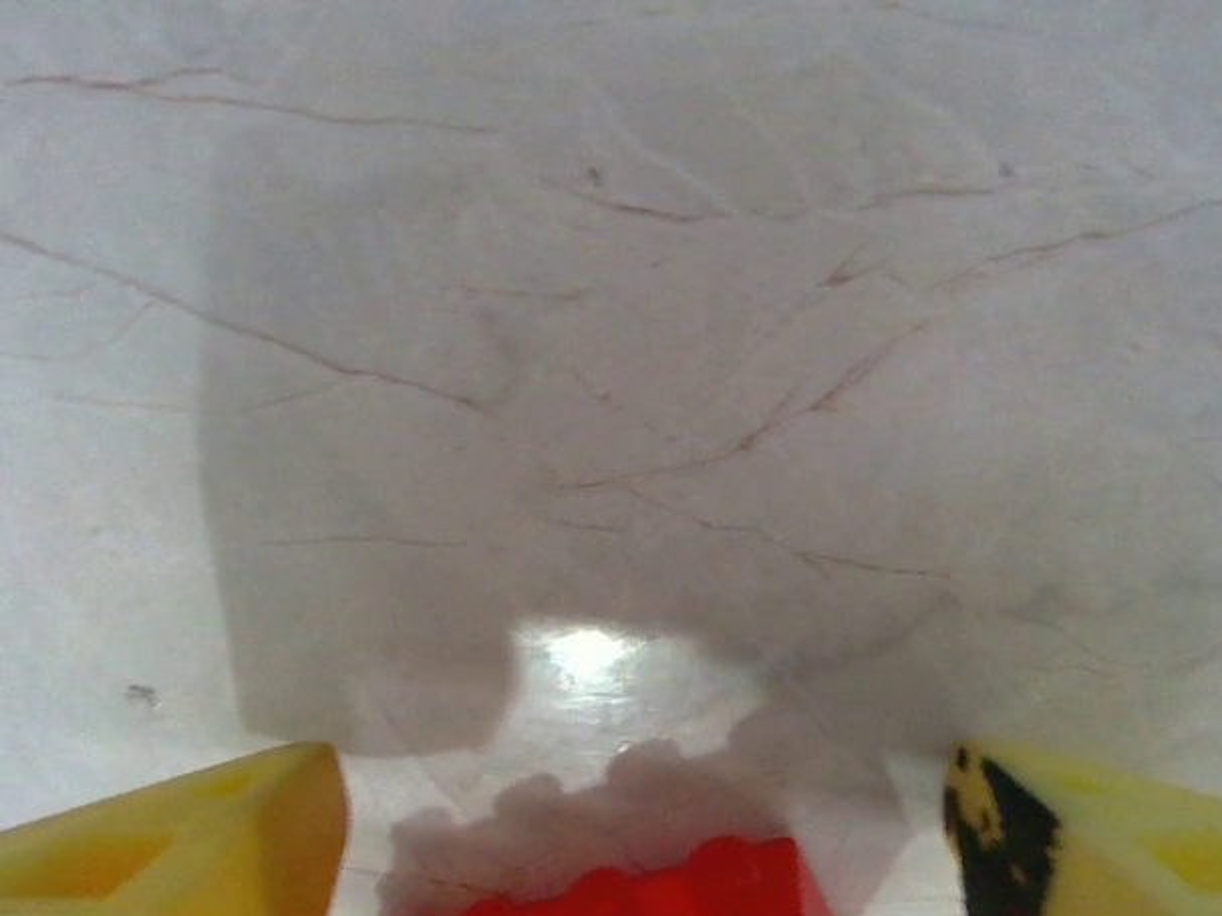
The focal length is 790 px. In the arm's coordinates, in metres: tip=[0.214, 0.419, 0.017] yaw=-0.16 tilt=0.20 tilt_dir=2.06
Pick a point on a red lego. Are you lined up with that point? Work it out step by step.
Red lego: at (739, 904)
Spot straight below the gripper: (650, 768)
Gap right in the image ≈ 0.011 m
Gap up in the image ≈ -0.006 m
Image right, in the arm's axes = (cos(yaw), sin(yaw)) = (cos(-0.16), sin(-0.16)) = (0.987, -0.159)
Image up, in the arm's axes = (-sin(yaw), cos(yaw)) = (0.159, 0.987)
Move = gap right × image right + gap up × image up = 0.011 × (0.987, -0.159) + (-0.006) × (0.159, 0.987) = (0.010, -0.008) m
Target = tip + move = (0.214, 0.419) + (0.010, -0.008) = (0.224, 0.411) m
Length of the move = √(0.010² + (-0.008)²) = 0.013 m
Lined up (within 0.02 m)? 0.013 < 0.02, so yes
